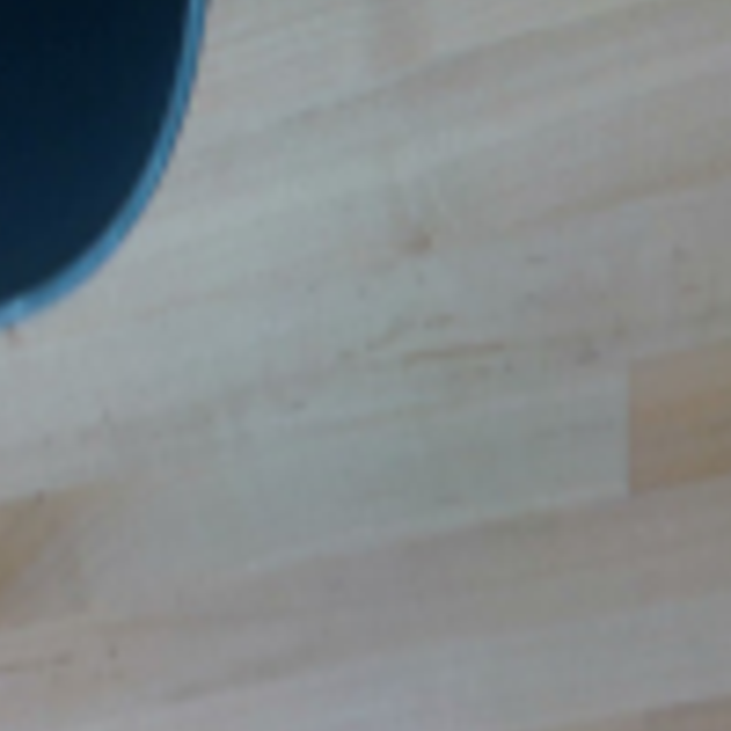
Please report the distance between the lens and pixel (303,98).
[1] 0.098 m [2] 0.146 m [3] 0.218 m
[3]
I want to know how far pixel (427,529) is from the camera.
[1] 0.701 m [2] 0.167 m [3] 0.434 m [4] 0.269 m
[4]
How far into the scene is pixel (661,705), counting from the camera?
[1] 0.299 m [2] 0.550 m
[1]
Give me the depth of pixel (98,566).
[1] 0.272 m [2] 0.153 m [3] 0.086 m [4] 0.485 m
[1]
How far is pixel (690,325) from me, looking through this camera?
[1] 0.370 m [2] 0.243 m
[2]
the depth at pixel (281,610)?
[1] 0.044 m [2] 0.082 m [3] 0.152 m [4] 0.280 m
[4]
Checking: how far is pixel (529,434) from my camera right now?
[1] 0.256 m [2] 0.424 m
[1]
